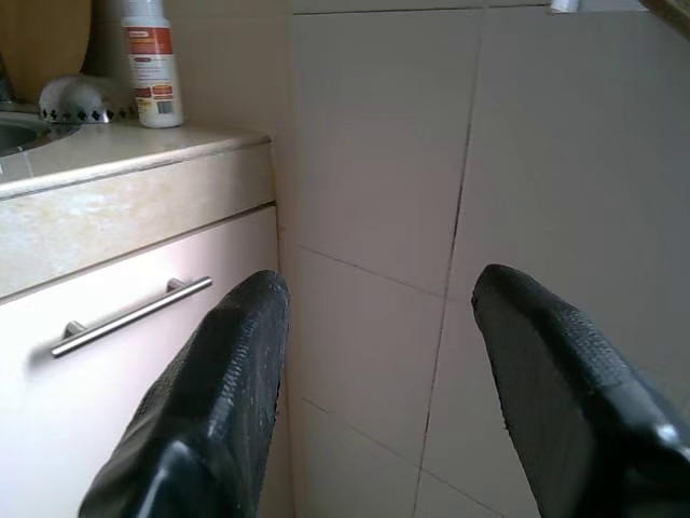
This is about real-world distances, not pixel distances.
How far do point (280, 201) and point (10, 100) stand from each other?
51.3 centimetres

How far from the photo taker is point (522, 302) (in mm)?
79

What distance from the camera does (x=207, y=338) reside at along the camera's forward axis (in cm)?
6.6

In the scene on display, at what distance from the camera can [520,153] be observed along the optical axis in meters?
0.335

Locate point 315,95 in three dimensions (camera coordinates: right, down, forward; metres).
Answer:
(-0.028, -0.153, 0.426)

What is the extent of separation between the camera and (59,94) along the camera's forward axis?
1.763 feet

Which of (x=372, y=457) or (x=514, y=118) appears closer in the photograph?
(x=514, y=118)

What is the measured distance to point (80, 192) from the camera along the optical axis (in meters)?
0.330

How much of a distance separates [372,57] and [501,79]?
11.5 cm

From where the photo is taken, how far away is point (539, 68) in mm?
308

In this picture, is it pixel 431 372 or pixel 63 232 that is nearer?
pixel 63 232

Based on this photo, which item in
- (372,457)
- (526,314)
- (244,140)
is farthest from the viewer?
(372,457)

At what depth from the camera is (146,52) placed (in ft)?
1.504

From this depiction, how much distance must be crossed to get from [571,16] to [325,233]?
291mm

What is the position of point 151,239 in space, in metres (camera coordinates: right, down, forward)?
(-0.173, -0.011, 0.390)

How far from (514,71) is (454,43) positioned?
5.2 centimetres

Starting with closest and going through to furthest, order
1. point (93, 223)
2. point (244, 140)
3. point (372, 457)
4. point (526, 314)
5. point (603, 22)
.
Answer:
point (526, 314) < point (603, 22) < point (93, 223) < point (244, 140) < point (372, 457)

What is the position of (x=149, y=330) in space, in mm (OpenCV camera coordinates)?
(-187, 76, 414)

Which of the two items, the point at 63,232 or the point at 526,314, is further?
the point at 63,232

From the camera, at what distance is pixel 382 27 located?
0.363 m

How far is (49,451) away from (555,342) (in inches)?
17.72

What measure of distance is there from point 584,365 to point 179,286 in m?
0.410

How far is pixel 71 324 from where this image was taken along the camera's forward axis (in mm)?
354
